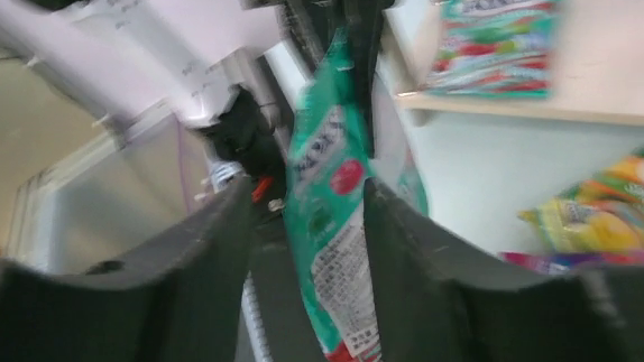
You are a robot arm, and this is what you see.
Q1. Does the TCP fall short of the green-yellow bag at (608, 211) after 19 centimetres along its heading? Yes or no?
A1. no

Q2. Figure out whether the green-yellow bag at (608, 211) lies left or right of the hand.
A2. right

